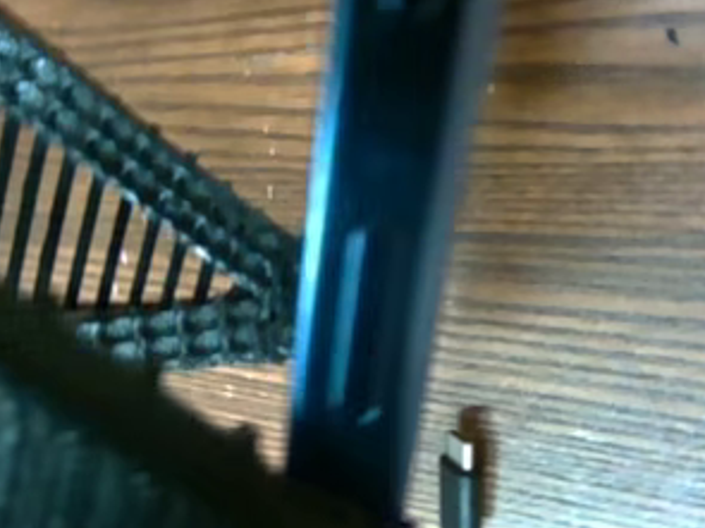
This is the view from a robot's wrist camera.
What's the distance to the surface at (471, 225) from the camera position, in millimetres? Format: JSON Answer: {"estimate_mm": 173}
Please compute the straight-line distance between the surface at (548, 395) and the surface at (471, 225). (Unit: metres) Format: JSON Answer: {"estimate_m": 0.041}
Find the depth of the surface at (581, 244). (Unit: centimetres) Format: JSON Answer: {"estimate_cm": 16.4}
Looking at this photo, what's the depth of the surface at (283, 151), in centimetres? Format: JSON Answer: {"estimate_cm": 18.9}
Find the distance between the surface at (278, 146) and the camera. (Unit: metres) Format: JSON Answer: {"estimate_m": 0.189}
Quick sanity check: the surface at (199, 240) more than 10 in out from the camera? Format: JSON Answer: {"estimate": false}
